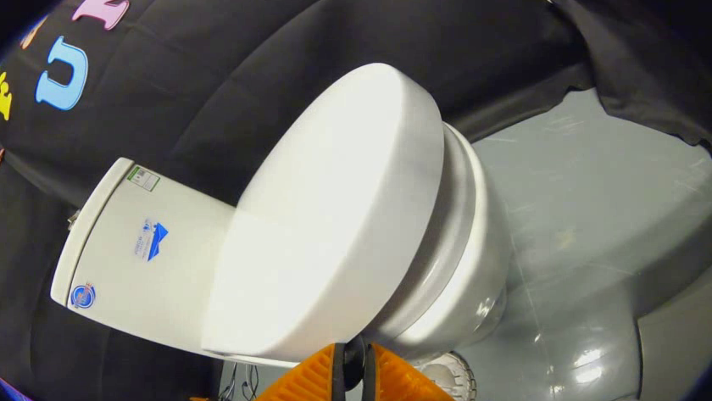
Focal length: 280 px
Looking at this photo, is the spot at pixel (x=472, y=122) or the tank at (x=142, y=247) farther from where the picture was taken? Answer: The spot at pixel (x=472, y=122).
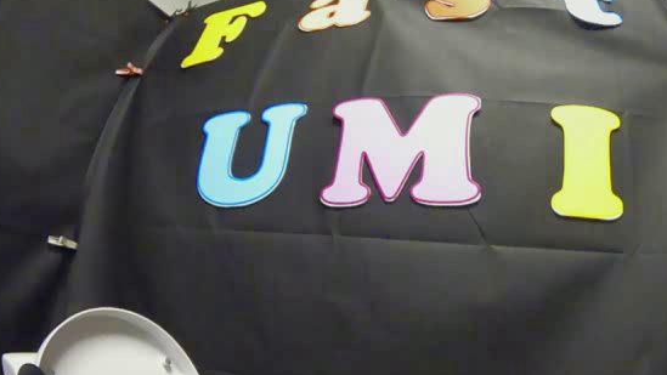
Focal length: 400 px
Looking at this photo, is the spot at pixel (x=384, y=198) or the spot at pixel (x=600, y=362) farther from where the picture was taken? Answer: The spot at pixel (x=384, y=198).
